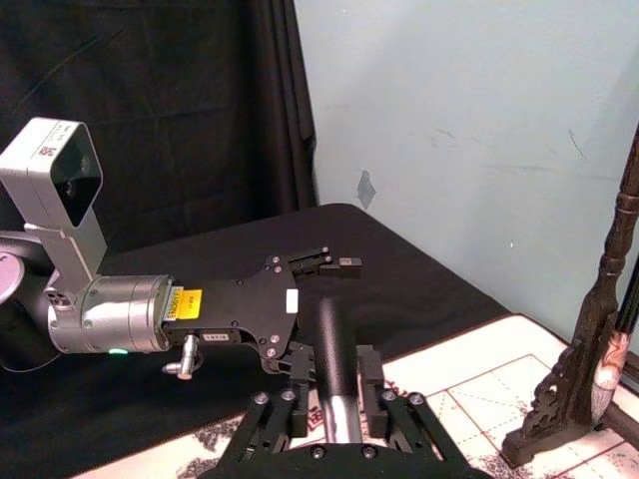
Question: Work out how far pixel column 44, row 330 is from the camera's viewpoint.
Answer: 0.259 m

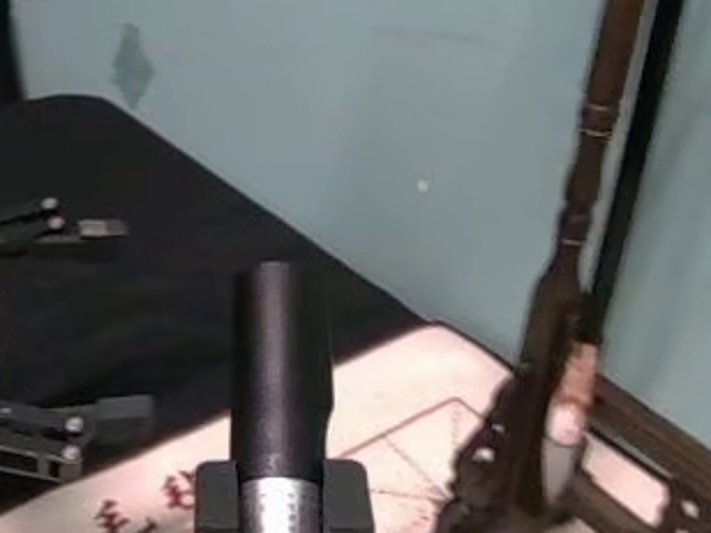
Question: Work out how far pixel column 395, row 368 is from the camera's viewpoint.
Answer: 0.500 m

